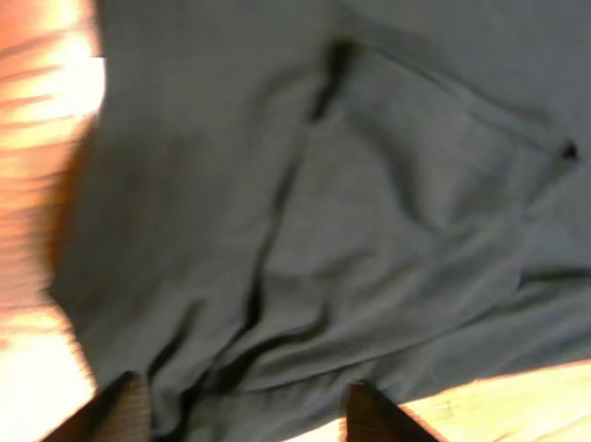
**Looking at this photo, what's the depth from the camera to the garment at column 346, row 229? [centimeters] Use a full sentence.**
The distance from the camera to the garment at column 346, row 229 is 21 centimeters.

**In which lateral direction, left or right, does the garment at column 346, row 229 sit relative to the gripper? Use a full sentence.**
Horizontally, the garment at column 346, row 229 is offset from the gripper to the right.

